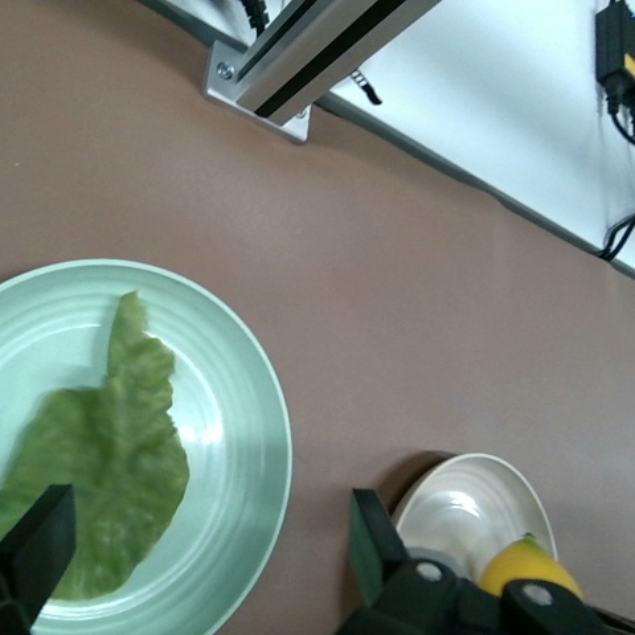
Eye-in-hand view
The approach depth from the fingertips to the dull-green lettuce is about 8.6 centimeters.
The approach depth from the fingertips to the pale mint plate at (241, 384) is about 13.1 centimeters.
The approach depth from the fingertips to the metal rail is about 13.4 centimeters.
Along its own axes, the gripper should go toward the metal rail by 4.5 centimeters right and 19.9 centimeters up.
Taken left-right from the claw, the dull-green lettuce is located 5.9 centimeters left.
